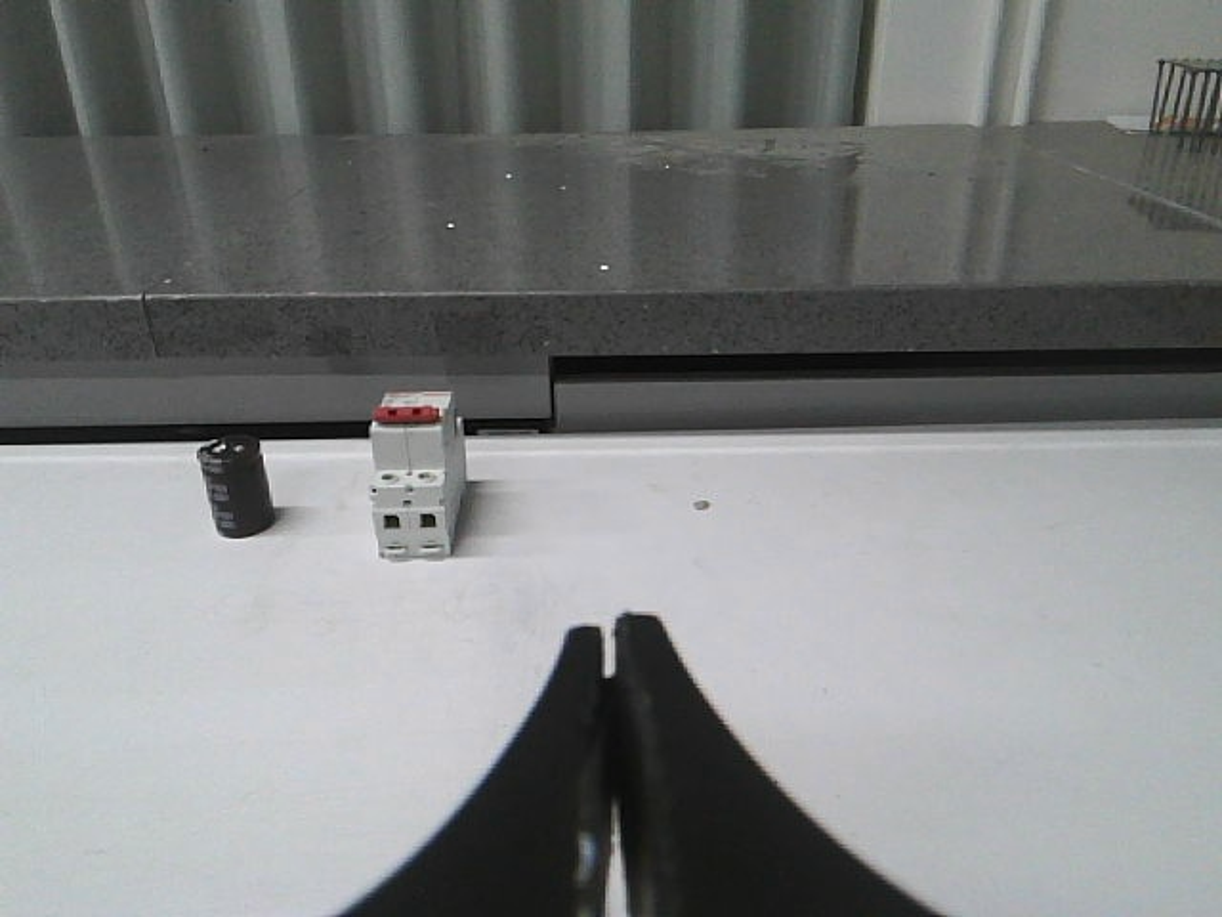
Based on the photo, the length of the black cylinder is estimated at 51 mm.
